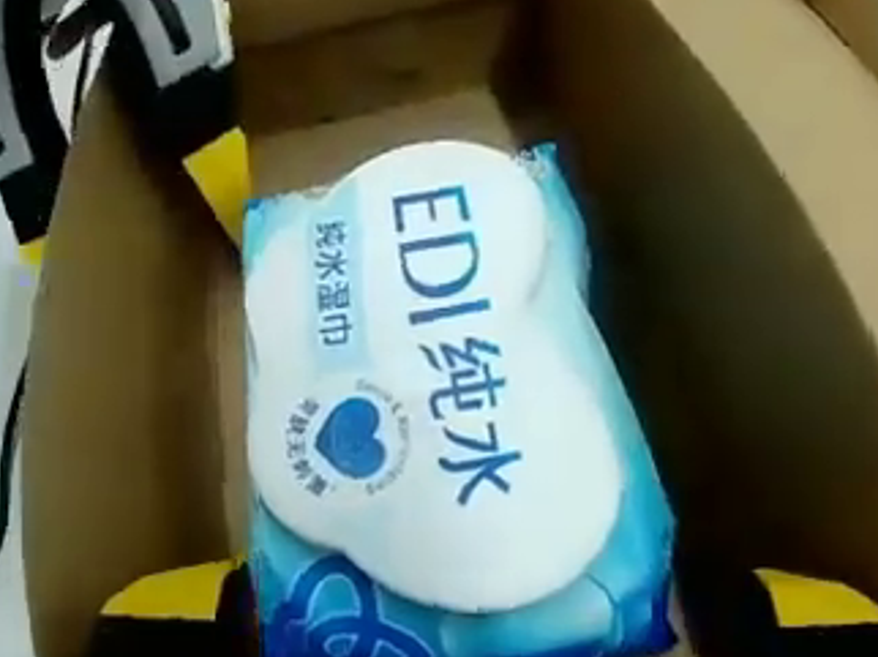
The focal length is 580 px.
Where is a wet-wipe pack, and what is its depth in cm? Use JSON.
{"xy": [448, 432], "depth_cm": 10.7}
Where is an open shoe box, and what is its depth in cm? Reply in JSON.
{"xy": [871, 282], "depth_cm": 9.0}
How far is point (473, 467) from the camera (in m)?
0.104
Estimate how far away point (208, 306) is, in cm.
18.5
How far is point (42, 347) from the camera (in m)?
0.090
